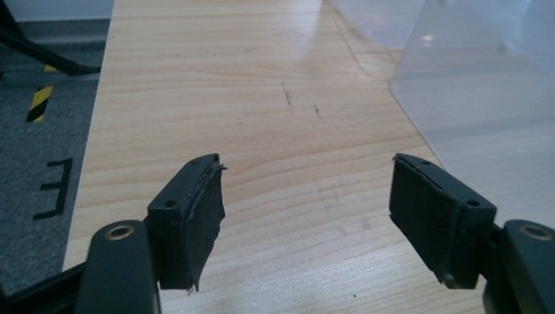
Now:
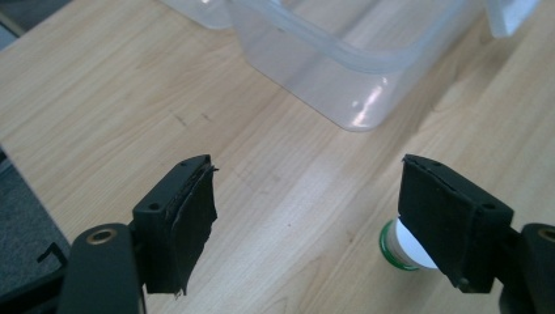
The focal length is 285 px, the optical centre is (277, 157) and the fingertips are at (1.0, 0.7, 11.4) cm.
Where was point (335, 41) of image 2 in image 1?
out of view
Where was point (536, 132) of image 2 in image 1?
out of view
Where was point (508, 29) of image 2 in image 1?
out of view
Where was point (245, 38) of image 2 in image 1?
[405, 70]
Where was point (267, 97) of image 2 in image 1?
[397, 133]
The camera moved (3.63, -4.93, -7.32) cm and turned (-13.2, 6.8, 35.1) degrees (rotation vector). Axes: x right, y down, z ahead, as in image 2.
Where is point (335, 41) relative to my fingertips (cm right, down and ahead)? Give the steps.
In image 1: out of view, so can't triangulate
Estimated depth ≈ 18.5 cm
Right of the camera = (x - centre x) · depth / focal length = (335 - 277) · 18.5 / 285 = 3.8 cm
Down from the camera = (y - centre y) · depth / focal length = (41 - 157) · 18.5 / 285 = -7.5 cm
Offset = (right, down, depth) - fingertips = (3.8, -7.5, 18.5) - (1.0, 0.7, 11.4) = (2.8, -8.2, 7.1) cm
Between the fingers? no
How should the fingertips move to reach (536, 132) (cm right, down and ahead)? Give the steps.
In image 1: out of view, so can't triangulate
Estimated depth ≈ 24.1 cm
Right of the camera ≈ 22.1 cm
Down from the camera ≈ -2.1 cm
Offset = (right, down, depth) - fingertips = (22.1, -2.1, 24.1) - (1.0, 0.7, 11.4) = (21.1, -2.8, 12.7) cm
Between the fingers? no
